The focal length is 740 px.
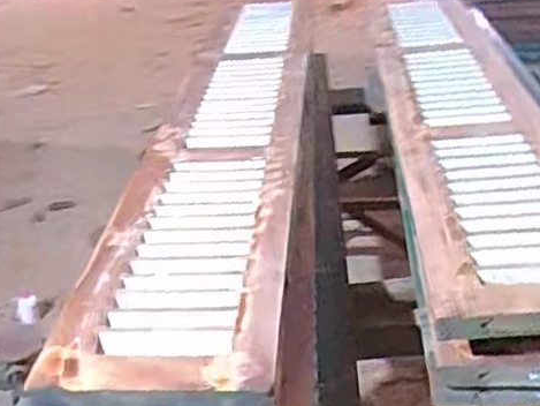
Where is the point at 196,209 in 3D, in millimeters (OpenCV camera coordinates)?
(-117, 10, 1177)

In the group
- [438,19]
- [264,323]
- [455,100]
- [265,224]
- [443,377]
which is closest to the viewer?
[264,323]

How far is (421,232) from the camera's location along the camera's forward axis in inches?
48.09

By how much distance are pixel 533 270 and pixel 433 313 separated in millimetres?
165

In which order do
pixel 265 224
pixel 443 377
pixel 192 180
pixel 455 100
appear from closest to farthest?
1. pixel 443 377
2. pixel 265 224
3. pixel 192 180
4. pixel 455 100

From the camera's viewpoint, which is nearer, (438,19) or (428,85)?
(428,85)

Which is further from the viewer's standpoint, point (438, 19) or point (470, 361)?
point (438, 19)

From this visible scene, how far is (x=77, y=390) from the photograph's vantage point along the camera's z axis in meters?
0.831

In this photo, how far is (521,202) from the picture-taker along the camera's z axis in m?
1.146

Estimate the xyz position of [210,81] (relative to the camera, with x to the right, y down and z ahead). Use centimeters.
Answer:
(-13.9, -28.1, 170.7)

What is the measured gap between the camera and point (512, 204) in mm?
1144

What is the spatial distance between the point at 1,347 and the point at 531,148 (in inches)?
59.28

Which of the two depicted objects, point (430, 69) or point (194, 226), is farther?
point (430, 69)

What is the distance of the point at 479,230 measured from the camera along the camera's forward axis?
1.078 meters

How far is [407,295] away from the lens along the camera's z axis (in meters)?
1.271

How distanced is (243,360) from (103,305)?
8.69 inches

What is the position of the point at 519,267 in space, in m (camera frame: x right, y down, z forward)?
(0.332, 0.085, 0.994)

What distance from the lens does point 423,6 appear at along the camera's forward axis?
271.5 centimetres

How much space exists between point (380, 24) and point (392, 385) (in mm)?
1023

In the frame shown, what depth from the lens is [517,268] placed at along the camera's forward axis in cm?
98.9

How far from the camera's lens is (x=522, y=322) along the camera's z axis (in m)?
0.915

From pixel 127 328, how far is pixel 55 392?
11.6 cm

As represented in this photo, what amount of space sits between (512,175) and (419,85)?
0.488m
